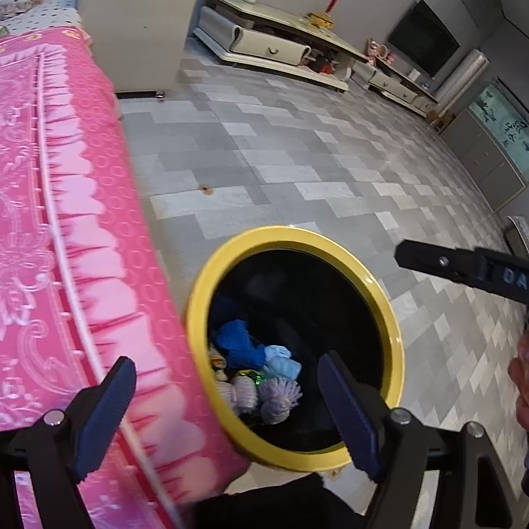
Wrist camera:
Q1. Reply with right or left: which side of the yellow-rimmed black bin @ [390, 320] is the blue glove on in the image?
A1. Left

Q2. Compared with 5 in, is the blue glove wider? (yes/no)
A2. No

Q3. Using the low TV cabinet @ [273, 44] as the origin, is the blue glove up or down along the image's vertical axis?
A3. Down

